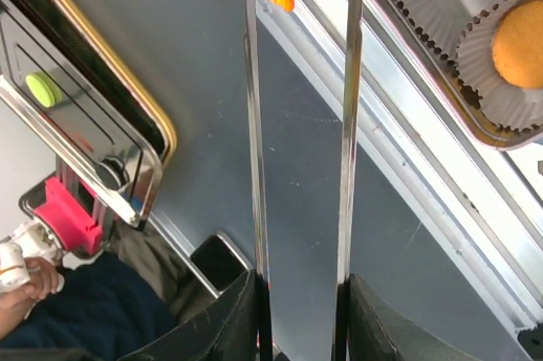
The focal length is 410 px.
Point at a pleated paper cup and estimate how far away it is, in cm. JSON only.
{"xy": [509, 106], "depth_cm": 22.5}
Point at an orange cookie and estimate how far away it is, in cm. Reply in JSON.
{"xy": [537, 38], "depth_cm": 20.5}
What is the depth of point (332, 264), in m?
0.454
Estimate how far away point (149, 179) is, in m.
0.544
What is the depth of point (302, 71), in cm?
32.5
